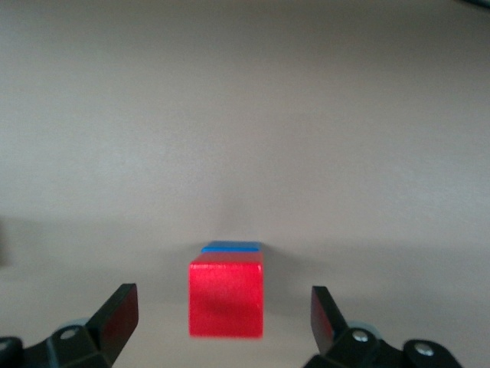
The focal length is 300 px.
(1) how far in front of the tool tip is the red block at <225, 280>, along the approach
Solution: Approximately 2.9 centimetres
